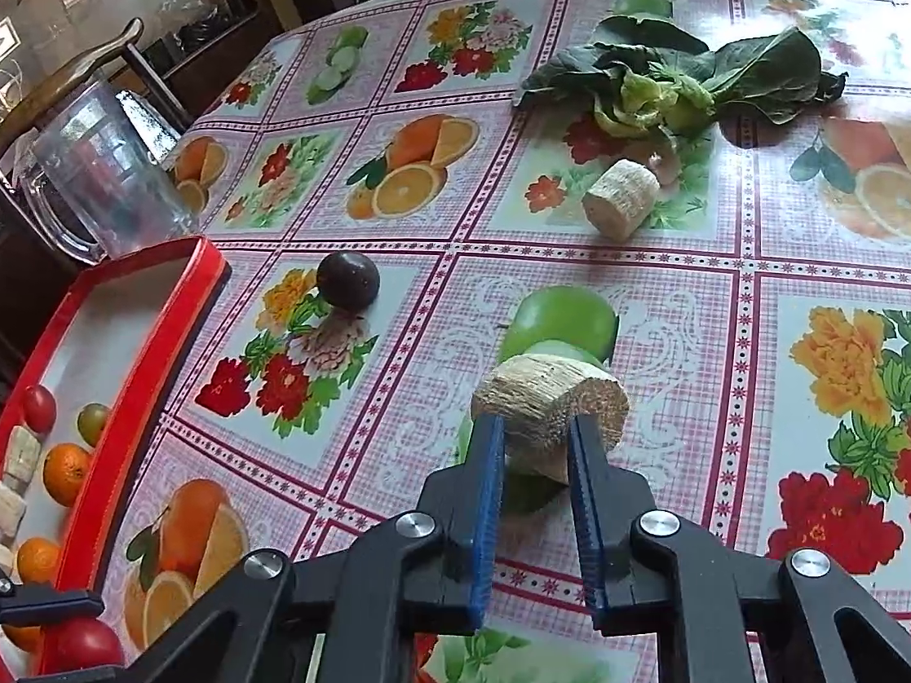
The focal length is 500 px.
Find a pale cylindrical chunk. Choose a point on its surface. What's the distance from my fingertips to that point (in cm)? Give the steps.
Where the fingertips would meet: pixel (533, 437), depth ≈ 12.9 cm
Pale cylindrical chunk: pixel (624, 195), depth ≈ 18.5 cm
Ahead = object depth - fingertip depth = 18.5 - 12.9 = 5.6 cm
Right of the fingertips ≈ 3.5 cm
Down from the fingertips ≈ -7.6 cm
Distance = √(ahead² + right² + down²) = √(5.6² + 3.5² + (-7.6)²) = 10.1 cm
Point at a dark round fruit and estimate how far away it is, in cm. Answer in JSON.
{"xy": [347, 276], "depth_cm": 20.2}
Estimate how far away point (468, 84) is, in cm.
30.7
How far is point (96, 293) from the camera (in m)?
0.31
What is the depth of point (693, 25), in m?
0.27
